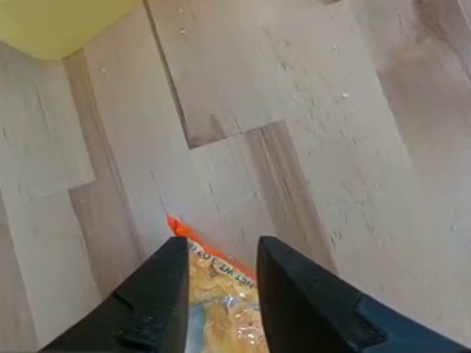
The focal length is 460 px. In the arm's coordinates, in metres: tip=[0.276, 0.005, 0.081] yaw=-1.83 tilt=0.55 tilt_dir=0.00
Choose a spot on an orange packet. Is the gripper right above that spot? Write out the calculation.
Orange packet: pixel (227, 334)
Going straight down, the gripper lands at: (244, 264)
Gap right in the image ~ -0.005 m
Gap up in the image ~ -0.023 m
Image right, in the arm's axes = (cos(yaw), sin(yaw)) = (cos(-1.83), sin(-1.83)) = (-0.256, -0.967)
Image up, in the arm's axes = (-sin(yaw), cos(yaw)) = (0.967, -0.256)
Move = gap right * image right + gap up * image up = -0.005 * (-0.256, -0.967) + (-0.023) * (0.967, -0.256) = (-0.021, 0.011) m
Target = tip + move = (0.276, 0.005) + (-0.021, 0.011) = (0.255, 0.016) m
Distance to move = sqrt((-0.021)**2 + 0.011**2) = 0.024 m
Lined up (within 0.02 m)? 0.024 >= 0.02, so no
